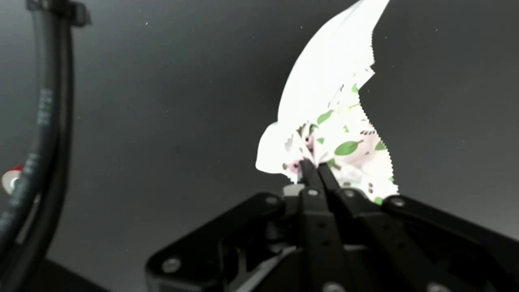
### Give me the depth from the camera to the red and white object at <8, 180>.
The camera is 387 millimetres from the red and white object at <8, 180>.

